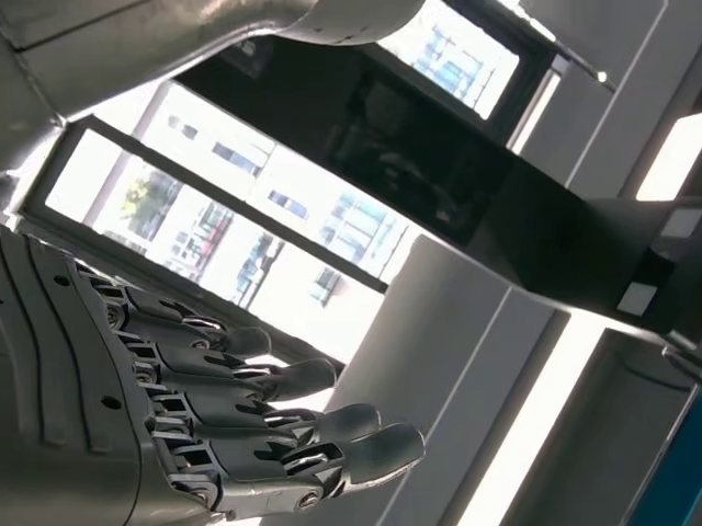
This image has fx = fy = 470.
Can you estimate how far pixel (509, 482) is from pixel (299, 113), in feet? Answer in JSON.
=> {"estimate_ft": 4.6}
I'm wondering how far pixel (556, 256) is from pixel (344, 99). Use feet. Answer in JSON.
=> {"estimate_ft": 1.1}
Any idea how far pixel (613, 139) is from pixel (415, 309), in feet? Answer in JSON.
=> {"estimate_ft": 4.4}
